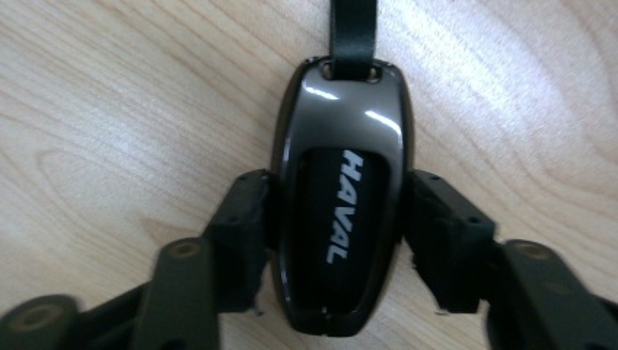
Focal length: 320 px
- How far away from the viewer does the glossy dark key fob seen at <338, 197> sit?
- Its depth is about 3.2in.
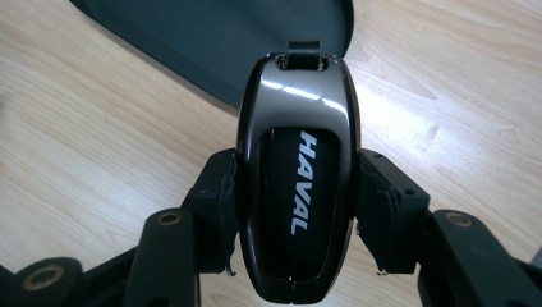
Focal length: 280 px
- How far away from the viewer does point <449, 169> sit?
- Its depth is about 10.1in.
